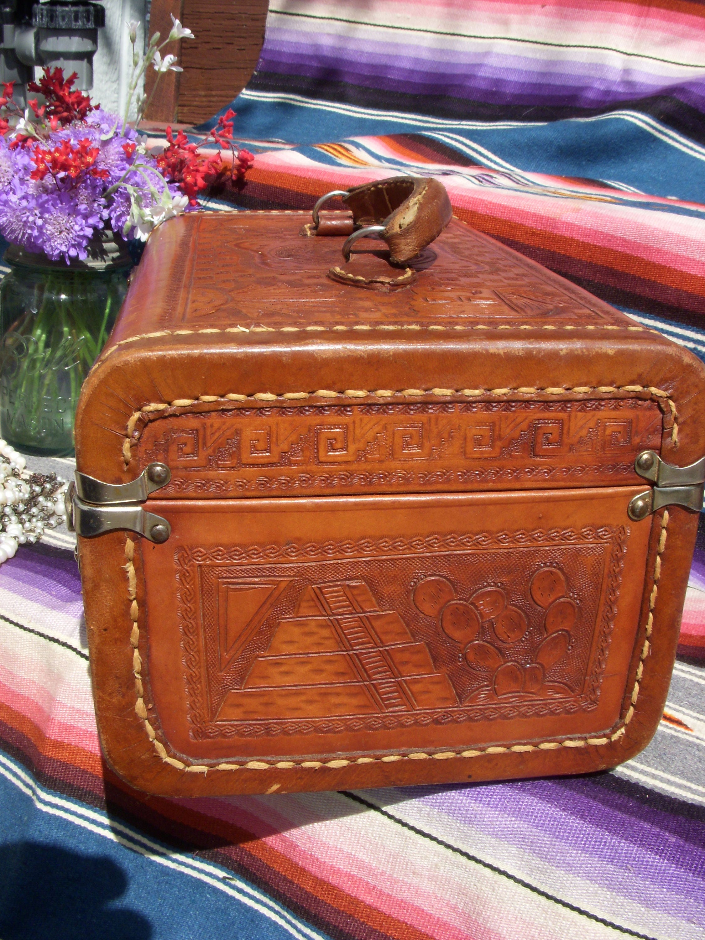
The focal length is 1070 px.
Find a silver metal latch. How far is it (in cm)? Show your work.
Location: (117, 505)
Edges: (66, 508), (165, 485)
Apparent span = sqrt((165 - 66)^2 + (508 - 485)^2) = 102 px
Real span ≈ 4.0 cm
Distance from the camera = focal length * real span / apparent span = 1070 * 4.0 / 102 = 42.0 cm
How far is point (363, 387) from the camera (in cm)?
41.9
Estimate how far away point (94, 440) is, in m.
0.412
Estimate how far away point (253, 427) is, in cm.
41.9
